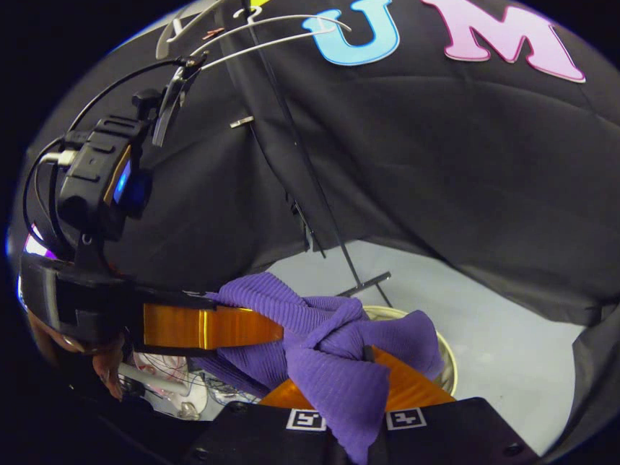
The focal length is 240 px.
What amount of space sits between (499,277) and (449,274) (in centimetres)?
19.7

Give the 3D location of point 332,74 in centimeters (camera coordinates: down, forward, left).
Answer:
(-56.6, 56.4, -3.7)

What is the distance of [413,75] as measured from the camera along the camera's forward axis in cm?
41.1

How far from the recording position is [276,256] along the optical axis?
51.53 inches

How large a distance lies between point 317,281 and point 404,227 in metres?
0.465

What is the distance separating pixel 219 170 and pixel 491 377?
1327mm

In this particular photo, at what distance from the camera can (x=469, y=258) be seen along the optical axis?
26.74 inches

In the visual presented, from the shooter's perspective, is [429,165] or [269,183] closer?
[429,165]

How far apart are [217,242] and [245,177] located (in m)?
0.389

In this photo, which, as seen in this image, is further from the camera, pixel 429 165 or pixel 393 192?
pixel 393 192

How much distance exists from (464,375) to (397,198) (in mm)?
696

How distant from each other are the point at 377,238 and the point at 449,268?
360 mm

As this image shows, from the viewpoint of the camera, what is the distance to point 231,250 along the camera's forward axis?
1183 mm

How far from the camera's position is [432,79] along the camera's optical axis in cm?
38.5

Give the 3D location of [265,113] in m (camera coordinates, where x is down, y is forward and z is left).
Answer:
(-0.584, 0.879, 0.216)

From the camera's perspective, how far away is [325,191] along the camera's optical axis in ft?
3.414

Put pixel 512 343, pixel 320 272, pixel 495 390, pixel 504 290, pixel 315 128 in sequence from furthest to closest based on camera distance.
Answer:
pixel 320 272
pixel 315 128
pixel 504 290
pixel 512 343
pixel 495 390

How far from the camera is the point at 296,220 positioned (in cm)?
125.6

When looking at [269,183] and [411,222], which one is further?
[269,183]

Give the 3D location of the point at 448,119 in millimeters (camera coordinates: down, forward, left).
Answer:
(-334, 439, -327)

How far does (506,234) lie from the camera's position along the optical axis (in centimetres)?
51.1

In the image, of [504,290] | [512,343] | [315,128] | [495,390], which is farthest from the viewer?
[315,128]

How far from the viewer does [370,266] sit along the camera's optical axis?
897 mm
